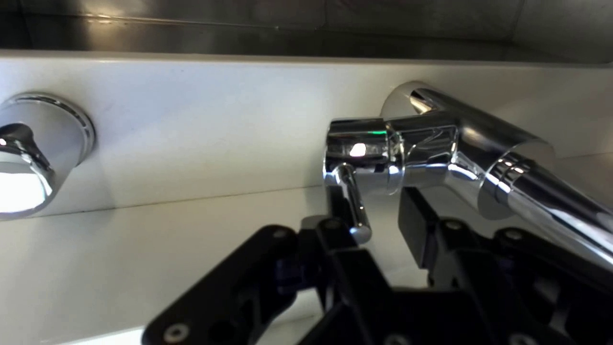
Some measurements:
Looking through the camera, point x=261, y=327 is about 4.1 inches away.
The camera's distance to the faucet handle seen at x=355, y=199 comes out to 6.8 inches.
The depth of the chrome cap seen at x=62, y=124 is 7.1 inches.
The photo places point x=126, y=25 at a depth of 12.8 inches.
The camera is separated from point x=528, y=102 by 12.9 inches.
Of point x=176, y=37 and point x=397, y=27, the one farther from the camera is point x=397, y=27.
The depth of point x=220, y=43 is 13.1 inches.
